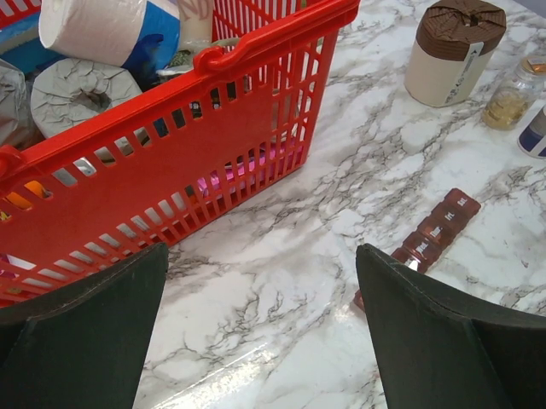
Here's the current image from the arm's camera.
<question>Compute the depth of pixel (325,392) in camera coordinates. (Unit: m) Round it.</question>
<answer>approximately 0.33 metres</answer>
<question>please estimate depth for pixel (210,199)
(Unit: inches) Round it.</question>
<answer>approximately 15 inches</answer>
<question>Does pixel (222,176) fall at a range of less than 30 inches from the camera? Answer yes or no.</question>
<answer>yes</answer>
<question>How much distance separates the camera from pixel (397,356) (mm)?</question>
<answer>approximately 100 millimetres</answer>
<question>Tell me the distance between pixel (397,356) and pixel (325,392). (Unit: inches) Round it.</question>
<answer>approximately 11 inches</answer>
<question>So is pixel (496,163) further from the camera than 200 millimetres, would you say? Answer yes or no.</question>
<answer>yes</answer>
